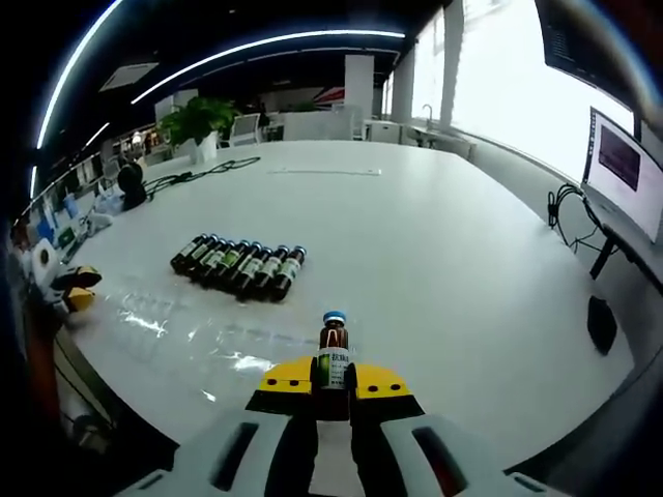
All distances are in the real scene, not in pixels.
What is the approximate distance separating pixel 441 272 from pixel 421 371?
12.7 cm

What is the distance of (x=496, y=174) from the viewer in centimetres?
114.2

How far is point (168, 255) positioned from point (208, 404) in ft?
0.789

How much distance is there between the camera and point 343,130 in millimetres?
1287

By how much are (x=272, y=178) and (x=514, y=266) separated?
1.733 feet

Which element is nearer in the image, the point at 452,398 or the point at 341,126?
the point at 452,398

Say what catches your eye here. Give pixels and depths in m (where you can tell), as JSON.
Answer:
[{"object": "potted plant", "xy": [206, 121], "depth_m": 0.645}, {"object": "black cable", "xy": [202, 174]}, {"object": "big white table", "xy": [435, 259], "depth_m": 0.254}, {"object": "clear plastic tray", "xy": [212, 329]}, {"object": "small brown medicine bottle", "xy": [332, 352], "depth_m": 0.105}]

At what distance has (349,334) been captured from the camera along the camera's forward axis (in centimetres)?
17.3

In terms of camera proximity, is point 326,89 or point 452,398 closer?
point 452,398

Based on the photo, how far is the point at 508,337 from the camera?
158 millimetres

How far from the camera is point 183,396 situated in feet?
0.367

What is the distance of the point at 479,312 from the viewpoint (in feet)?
0.613

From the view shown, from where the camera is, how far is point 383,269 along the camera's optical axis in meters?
0.239

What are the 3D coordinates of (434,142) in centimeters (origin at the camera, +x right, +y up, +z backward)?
(86.2, 104.3, -170.5)

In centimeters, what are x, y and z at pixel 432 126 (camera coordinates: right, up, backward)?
(112.9, 159.1, -221.2)

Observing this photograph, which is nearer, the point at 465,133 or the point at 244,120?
the point at 465,133

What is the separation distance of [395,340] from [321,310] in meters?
0.071

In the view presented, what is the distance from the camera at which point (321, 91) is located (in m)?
4.517
